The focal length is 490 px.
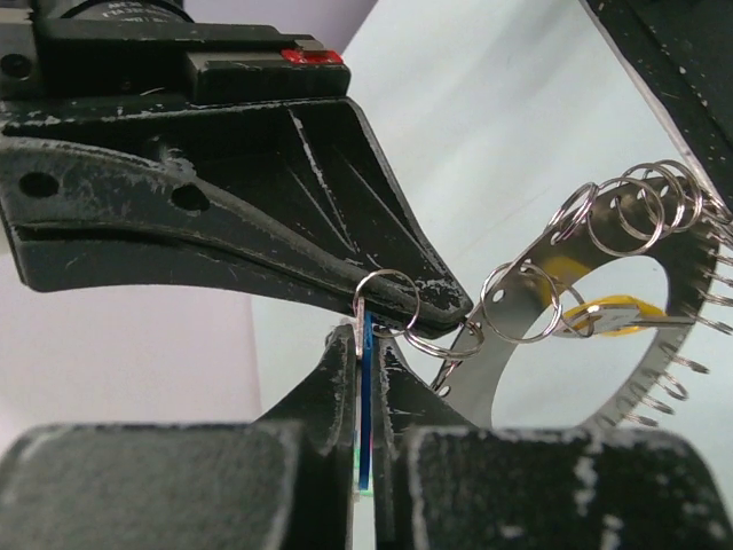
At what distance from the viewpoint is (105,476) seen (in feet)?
0.106

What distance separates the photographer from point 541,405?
1.326 feet

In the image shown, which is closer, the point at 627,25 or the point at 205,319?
the point at 627,25

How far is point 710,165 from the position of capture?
32.7 centimetres

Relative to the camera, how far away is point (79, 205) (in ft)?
0.394

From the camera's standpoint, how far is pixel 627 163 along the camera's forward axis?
0.374 metres

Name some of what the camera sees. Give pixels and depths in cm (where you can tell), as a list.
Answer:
- keyring (525,378)
- blue tag (365,395): 9.3 cm
- yellow tag (616,312)

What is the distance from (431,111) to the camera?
0.571m

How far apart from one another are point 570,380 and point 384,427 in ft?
1.157

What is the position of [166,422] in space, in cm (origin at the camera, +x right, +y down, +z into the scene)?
(-30.0, 22.1, 74.1)

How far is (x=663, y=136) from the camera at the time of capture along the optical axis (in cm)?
35.4

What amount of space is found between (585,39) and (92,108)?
423 millimetres

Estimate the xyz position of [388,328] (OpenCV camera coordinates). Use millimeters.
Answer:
(6, 15, 140)

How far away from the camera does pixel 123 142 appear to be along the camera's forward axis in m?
0.124

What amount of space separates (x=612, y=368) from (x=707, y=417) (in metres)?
0.067

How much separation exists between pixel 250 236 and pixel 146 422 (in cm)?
70.1

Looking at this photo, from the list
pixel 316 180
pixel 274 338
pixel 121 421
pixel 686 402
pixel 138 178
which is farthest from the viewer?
pixel 274 338

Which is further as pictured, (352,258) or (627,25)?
(627,25)
